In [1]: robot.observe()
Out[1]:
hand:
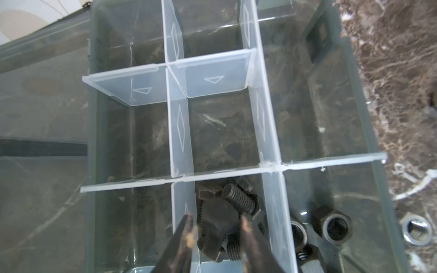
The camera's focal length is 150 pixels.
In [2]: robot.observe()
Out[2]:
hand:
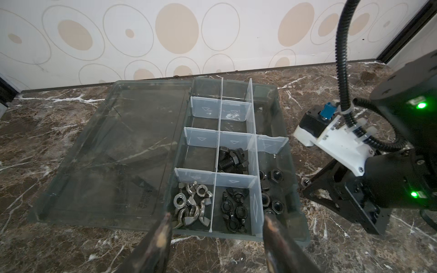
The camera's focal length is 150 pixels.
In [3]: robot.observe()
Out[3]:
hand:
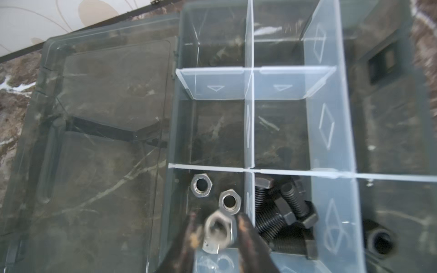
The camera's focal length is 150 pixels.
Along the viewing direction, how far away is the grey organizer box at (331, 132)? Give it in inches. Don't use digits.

five inches

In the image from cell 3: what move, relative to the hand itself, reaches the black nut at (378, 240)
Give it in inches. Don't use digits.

five inches right, two inches down and one inch forward

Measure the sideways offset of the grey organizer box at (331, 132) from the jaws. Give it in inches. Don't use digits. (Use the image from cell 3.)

four inches right

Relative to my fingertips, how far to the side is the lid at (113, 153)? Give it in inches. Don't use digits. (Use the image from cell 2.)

eight inches left

